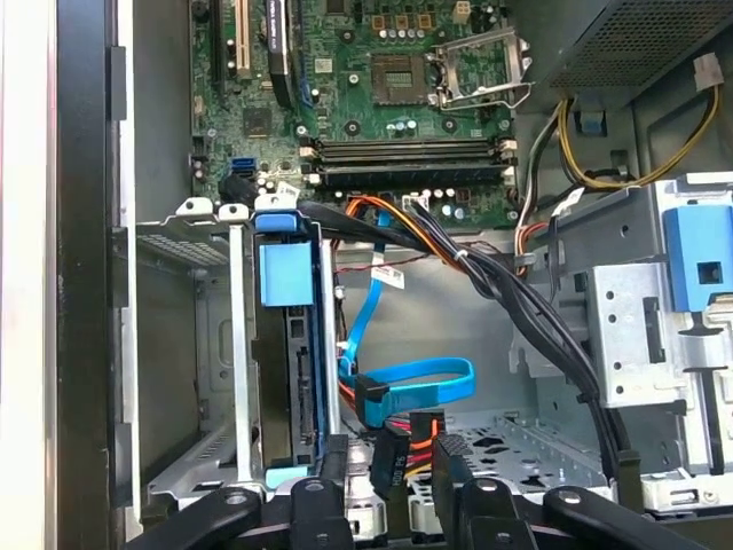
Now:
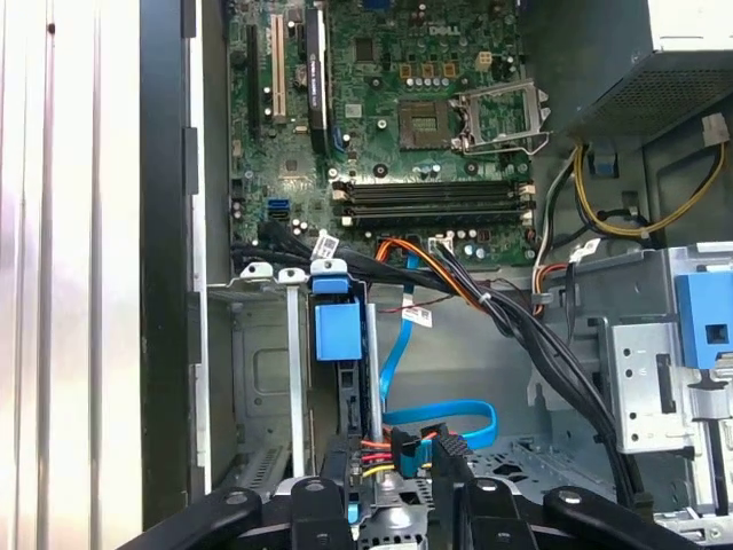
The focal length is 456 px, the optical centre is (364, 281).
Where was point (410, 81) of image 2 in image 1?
[383, 33]
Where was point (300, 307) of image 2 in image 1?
[246, 250]
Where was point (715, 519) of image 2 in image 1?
[709, 479]
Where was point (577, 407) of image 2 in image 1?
[560, 365]
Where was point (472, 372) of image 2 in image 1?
[453, 343]
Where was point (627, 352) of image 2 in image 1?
[610, 295]
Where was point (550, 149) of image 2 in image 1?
[533, 105]
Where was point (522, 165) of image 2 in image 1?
[504, 121]
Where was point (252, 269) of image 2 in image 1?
[190, 205]
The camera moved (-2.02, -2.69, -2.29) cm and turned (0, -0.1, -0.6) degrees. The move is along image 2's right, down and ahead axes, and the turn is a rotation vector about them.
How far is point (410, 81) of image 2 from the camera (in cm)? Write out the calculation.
In image 1: (383, 33)
Lens distortion: small
Corrected for the turn = (383, 33) rotated by (0, 0.1, 0.6) degrees = (386, 33)
Disparity in y = 33 − 81 = -48 px
Pixels from centre = 33 − 281 = -248 px
Depth = (focal length × move down − pixels from centre × move ahead) / disparity = (456 × (-2.69) − (-248) × (-2.29)) / (-48) = (-1226.64 − 567.92) / (-48) = -1794.56 / (-48) = 37.4 cm
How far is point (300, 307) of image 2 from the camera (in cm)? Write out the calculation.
In image 1: (246, 250)
Lens distortion: small
Corrected for the turn = (246, 250) rotated by (0, 0.1, 0.6) degrees = (247, 249)
Disparity in y = 249 − 307 = -58 px
Pixels from centre = 249 − 281 = -32 px
Depth = (focal length × move down − pixels from centre × move ahead) / disparity = (456 × (-2.69) − (-32) × (-2.29)) / (-58) = (-1226.64 − 73.28) / (-58) = -1299.92 / (-58) = 22.4 cm
